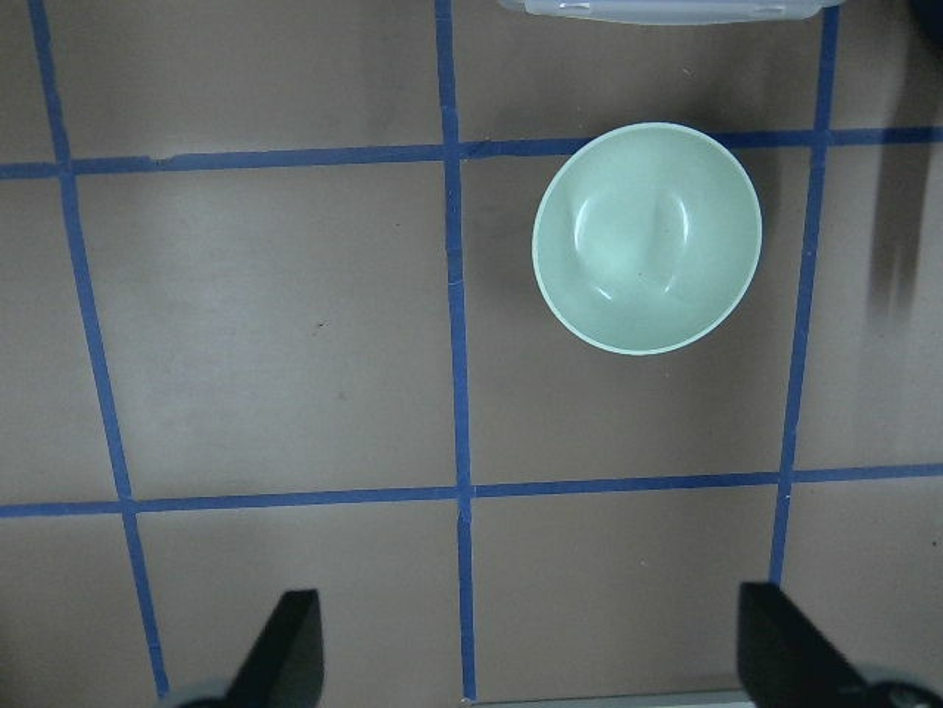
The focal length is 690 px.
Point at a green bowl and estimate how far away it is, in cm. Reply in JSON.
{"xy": [650, 221], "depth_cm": 45.0}
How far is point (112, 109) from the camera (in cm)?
42.4
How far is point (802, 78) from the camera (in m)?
0.431
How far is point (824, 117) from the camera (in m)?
0.438
